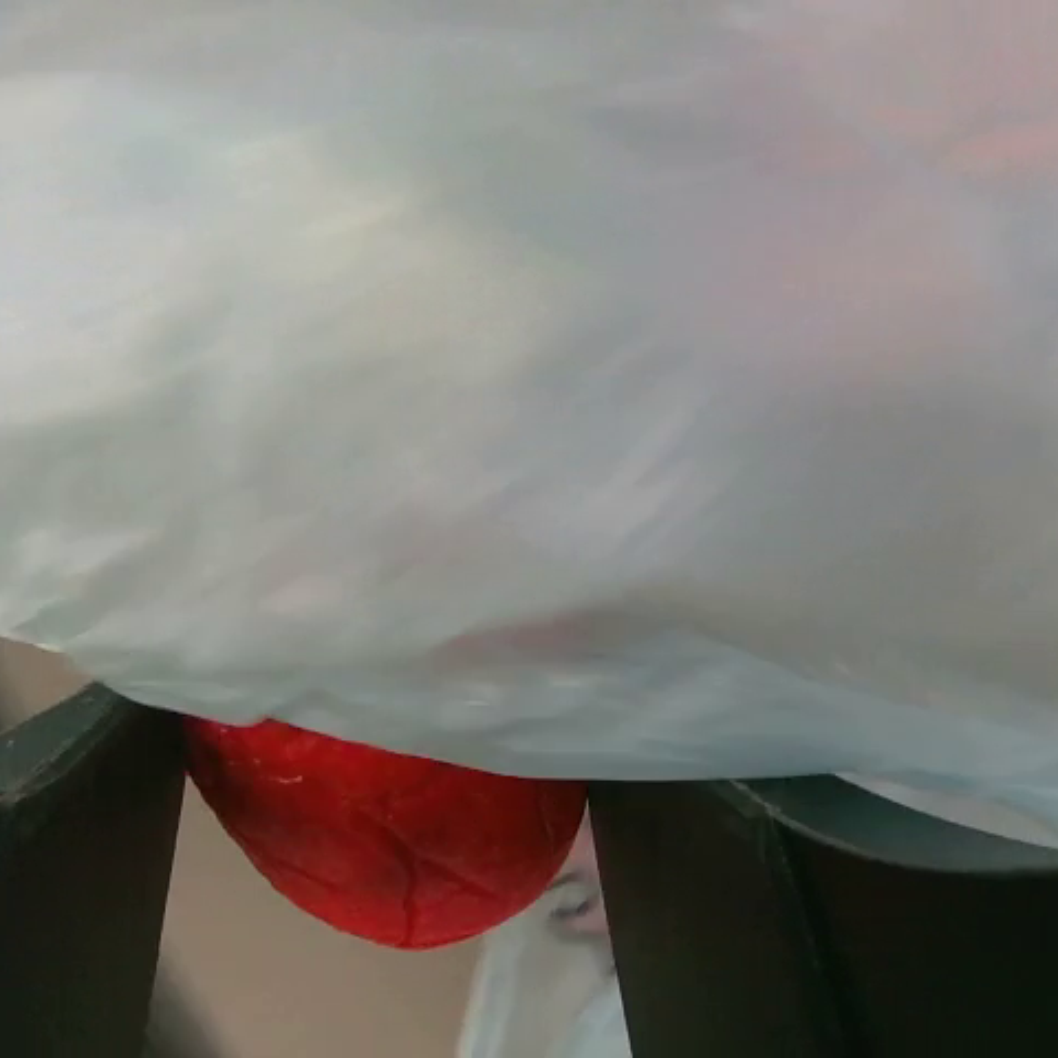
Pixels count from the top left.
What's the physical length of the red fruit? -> 4.9 cm
